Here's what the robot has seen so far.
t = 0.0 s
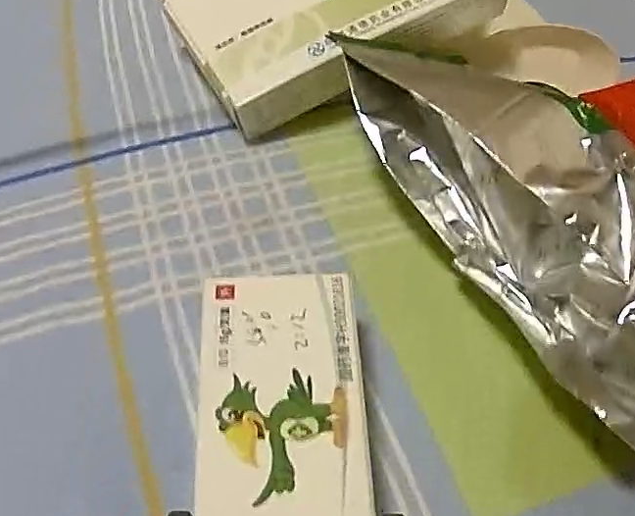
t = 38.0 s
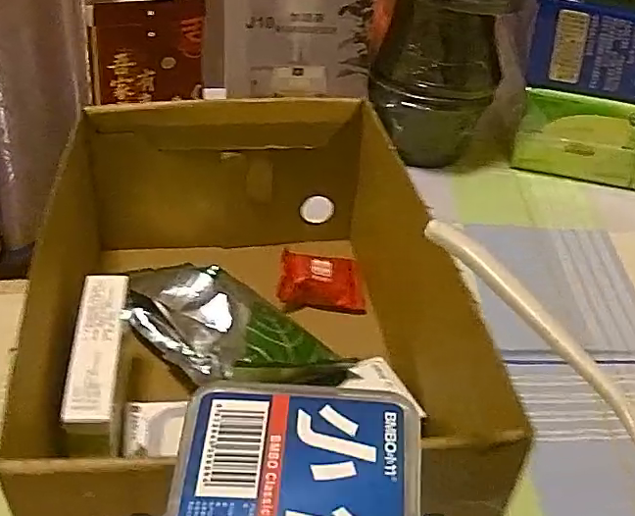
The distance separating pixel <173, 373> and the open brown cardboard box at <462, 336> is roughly 8.2 in.
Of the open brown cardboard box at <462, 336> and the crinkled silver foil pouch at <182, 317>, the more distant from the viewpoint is the crinkled silver foil pouch.
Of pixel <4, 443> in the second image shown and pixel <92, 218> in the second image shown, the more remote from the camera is pixel <92, 218> in the second image shown.
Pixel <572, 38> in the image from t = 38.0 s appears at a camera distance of 25.7 in.
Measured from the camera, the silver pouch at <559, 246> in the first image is 7.6 in away.
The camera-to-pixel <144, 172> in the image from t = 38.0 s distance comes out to 21.5 in.
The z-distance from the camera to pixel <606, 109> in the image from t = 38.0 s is 27.0 in.
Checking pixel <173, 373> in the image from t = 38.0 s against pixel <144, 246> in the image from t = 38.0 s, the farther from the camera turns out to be pixel <144, 246> in the image from t = 38.0 s.
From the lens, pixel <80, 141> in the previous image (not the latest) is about 10.5 in away.
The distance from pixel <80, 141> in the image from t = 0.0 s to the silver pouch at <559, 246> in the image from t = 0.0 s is 7.0 in.
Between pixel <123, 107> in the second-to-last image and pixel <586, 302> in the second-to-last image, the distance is 7.5 in.
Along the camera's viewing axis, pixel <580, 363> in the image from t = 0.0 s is 7.0 in out.
